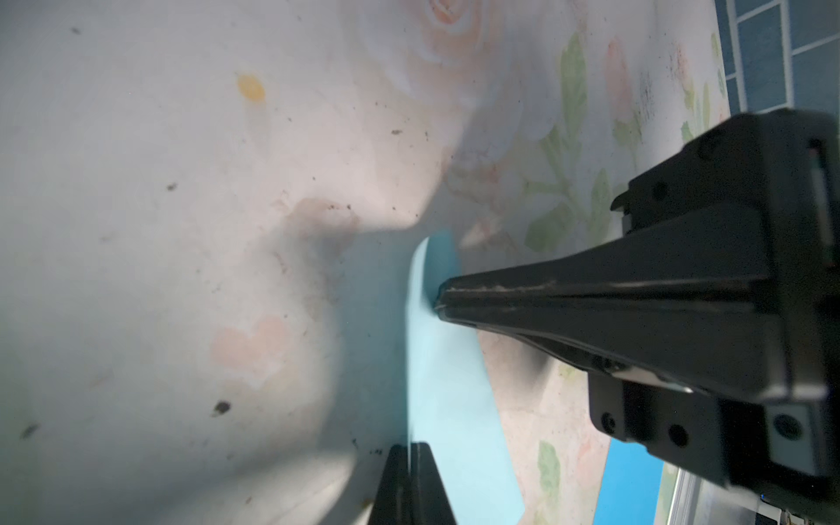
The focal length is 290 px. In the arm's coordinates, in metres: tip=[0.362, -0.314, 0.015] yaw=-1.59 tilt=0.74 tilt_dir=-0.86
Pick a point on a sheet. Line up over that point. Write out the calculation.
Sheet: at (447, 390)
Going straight down, the gripper lands at: (406, 444)
Error right in the image ≈ 0.019 m
Error up in the image ≈ 0.012 m
Image right, in the arm's axes = (cos(yaw), sin(yaw)) = (cos(-1.59), sin(-1.59)) = (-0.019, -1.000)
Image up, in the arm's axes = (-sin(yaw), cos(yaw)) = (1.000, -0.019)
Move = error right * image right + error up * image up = 0.019 * (-0.019, -1.000) + 0.012 * (1.000, -0.019) = (0.012, -0.019) m
New position = tip + move = (0.362, -0.314) + (0.012, -0.019) = (0.374, -0.333) m
Length of the move = sqrt(0.012^2 + (-0.019)^2) = 0.022 m
Lined up already (within 0.02 m)? 0.022 >= 0.02, so no
